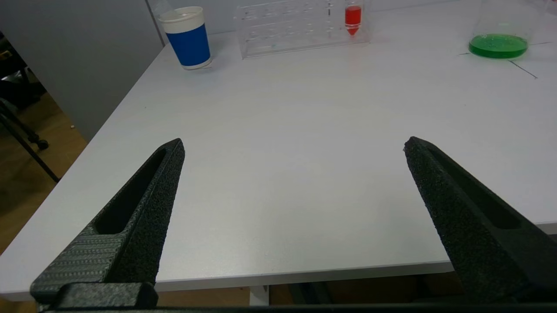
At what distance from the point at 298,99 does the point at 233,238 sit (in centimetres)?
22.9

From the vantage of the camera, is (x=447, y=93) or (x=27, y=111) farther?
(x=27, y=111)

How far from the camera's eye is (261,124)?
37.2cm

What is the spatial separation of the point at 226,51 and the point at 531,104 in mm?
506

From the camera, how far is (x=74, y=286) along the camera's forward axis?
6.1cm

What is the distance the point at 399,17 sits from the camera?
59.2cm

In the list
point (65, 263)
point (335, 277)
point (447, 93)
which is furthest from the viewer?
point (447, 93)

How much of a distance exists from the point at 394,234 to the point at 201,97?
34.7 cm

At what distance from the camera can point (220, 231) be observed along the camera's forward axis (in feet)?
0.848

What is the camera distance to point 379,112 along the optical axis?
14.03 inches

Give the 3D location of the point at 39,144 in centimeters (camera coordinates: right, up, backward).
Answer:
(-157.2, 6.6, -185.1)

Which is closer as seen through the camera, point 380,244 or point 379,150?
point 380,244

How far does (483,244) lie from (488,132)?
294mm

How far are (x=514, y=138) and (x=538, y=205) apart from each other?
3.51 inches

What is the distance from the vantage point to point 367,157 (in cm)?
30.2

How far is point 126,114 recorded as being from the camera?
1.447ft

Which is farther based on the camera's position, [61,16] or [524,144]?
[61,16]

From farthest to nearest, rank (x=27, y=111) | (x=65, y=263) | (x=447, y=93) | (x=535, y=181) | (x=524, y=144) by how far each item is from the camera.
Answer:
(x=27, y=111), (x=447, y=93), (x=524, y=144), (x=535, y=181), (x=65, y=263)

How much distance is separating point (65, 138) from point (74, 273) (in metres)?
2.322

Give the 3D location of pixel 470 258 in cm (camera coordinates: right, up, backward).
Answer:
(5.5, -3.0, -7.9)

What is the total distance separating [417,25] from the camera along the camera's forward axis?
0.548 m

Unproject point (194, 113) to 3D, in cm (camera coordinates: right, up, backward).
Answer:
(-12.1, 6.1, -41.7)

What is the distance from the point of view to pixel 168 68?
556 millimetres
